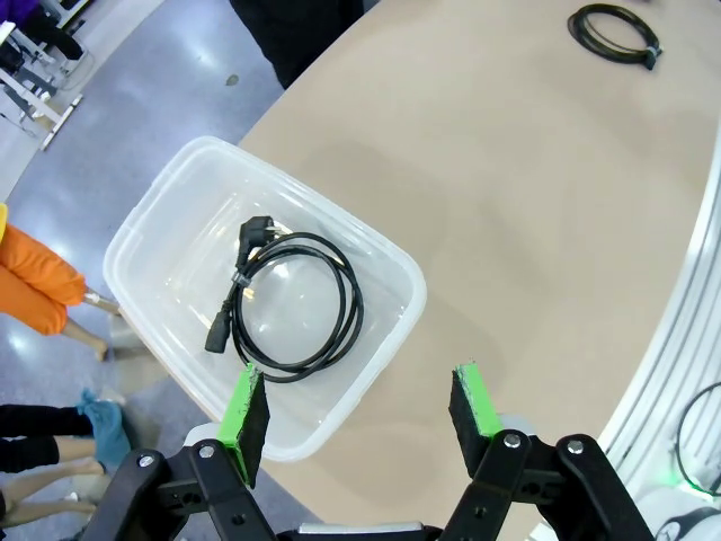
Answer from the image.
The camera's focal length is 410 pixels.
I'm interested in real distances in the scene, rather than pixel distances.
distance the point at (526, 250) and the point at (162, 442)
1.54 meters
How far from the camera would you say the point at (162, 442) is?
1.41 meters
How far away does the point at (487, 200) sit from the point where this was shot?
0.45 meters
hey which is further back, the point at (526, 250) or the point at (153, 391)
The point at (153, 391)
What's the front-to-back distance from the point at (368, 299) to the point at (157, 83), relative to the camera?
1.64 meters
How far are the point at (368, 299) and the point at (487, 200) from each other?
0.18 meters
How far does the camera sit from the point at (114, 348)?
1.58 meters
